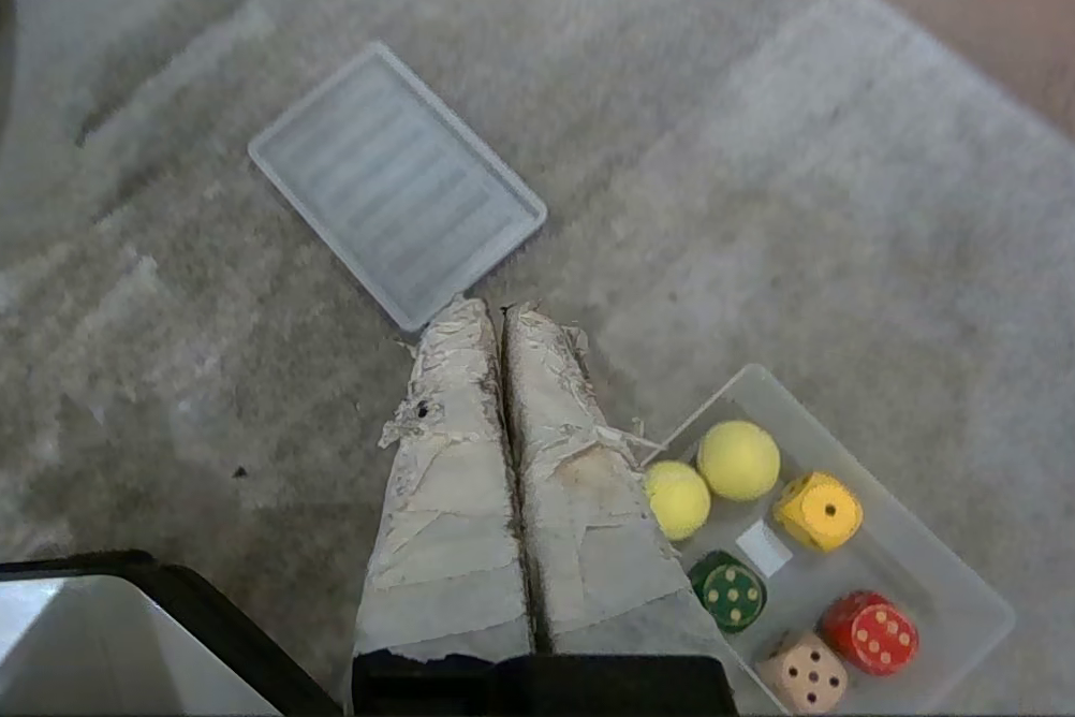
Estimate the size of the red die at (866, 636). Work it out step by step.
Actual span ≈ 5.6 cm
Endpoints: (845, 658), (896, 607)
Span in the image = sqrt((896 - 845)^2 + (658 - 607)^2) = 72 px
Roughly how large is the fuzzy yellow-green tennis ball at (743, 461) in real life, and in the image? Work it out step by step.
Actual span ≈ 6.3 cm
Endpoints: (697, 461), (779, 461)
Span in the image = 779 - 697 = 82 px
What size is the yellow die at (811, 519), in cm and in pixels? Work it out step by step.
Actual span ≈ 5.7 cm
Endpoints: (795, 538), (842, 485)
Span in the image = sqrt((842 - 795)^2 + (538 - 485)^2) = 71 px
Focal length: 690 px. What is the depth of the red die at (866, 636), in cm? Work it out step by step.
Depth = focal length * actual span / span in the image = 690 * 5.6 / 72 = 53.7 cm
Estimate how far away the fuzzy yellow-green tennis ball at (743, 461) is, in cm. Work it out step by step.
Depth = focal length * actual span / span in the image = 690 * 6.3 / 82 = 53.0 cm
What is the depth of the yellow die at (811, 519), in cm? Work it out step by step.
Depth = focal length * actual span / span in the image = 690 * 5.7 / 71 = 55.4 cm
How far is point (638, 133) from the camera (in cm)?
68.5
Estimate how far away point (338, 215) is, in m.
0.696
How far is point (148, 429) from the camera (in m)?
0.673
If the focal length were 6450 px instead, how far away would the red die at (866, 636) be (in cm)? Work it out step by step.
Depth = focal length * actual span / span in the image = 6450 * 5.6 / 72 = 501.7 cm
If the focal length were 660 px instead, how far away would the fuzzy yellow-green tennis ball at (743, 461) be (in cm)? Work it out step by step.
Depth = focal length * actual span / span in the image = 660 * 6.3 / 82 = 50.7 cm
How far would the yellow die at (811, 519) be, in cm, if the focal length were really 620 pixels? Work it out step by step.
Depth = focal length * actual span / span in the image = 620 * 5.7 / 71 = 49.8 cm
